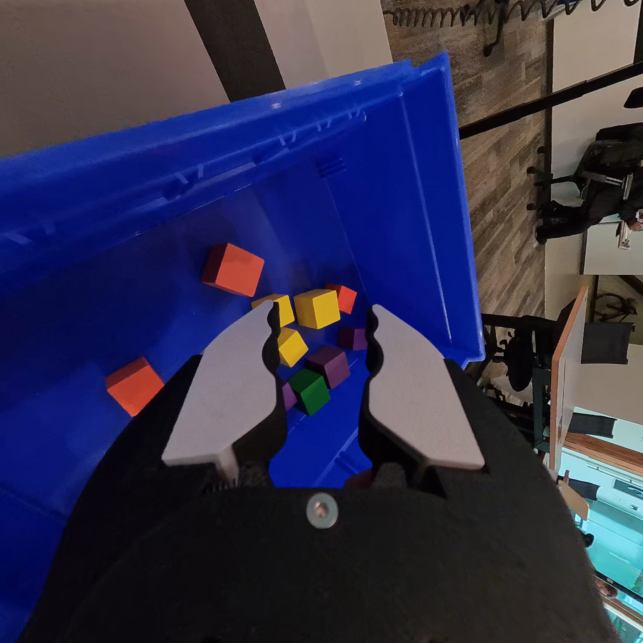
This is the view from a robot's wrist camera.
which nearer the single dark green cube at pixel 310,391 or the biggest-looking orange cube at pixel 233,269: The biggest-looking orange cube.
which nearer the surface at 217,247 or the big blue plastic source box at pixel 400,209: The surface at 217,247.
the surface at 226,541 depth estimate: 4.6 centimetres.
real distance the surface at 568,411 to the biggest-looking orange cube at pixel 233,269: 289.8 centimetres.
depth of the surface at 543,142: 315.1 centimetres.
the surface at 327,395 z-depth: 22.2 centimetres.
